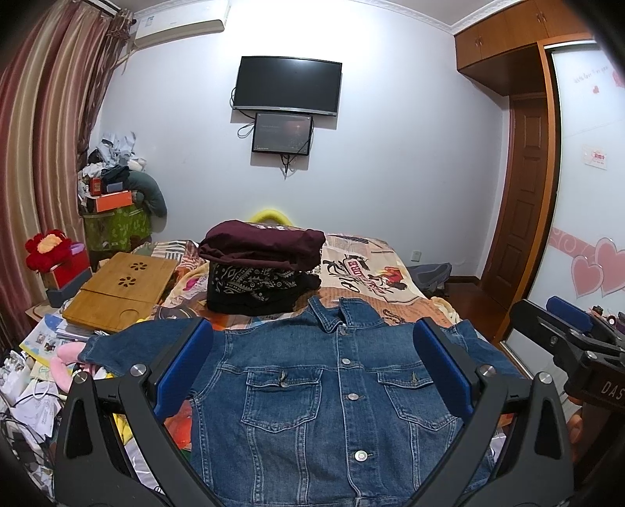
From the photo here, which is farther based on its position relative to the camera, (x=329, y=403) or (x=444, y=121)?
(x=444, y=121)

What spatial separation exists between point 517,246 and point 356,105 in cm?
182.4

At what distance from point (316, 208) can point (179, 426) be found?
1646 millimetres

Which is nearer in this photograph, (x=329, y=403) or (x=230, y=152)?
(x=329, y=403)

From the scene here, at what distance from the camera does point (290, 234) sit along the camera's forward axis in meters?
0.55

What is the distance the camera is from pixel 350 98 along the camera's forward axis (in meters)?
1.47

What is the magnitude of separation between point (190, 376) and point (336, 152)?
1.73 m

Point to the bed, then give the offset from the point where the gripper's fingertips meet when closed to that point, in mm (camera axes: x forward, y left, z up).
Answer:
[390, 268], offset (852, -334, -38)

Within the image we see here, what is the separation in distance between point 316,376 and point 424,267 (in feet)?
5.55

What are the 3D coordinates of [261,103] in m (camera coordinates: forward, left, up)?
(1.385, 0.349, 1.012)

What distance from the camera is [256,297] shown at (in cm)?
57.1

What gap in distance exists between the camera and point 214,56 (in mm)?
1241

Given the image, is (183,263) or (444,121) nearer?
(183,263)

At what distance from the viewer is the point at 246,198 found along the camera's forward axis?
168.4 cm

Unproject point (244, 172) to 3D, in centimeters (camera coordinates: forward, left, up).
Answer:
(161.5, 49.0, 56.8)

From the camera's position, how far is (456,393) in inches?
2.58

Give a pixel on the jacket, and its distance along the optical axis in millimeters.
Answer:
(320, 394), 321 millimeters

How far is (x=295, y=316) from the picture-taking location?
513 mm

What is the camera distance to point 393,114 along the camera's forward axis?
153.8 centimetres
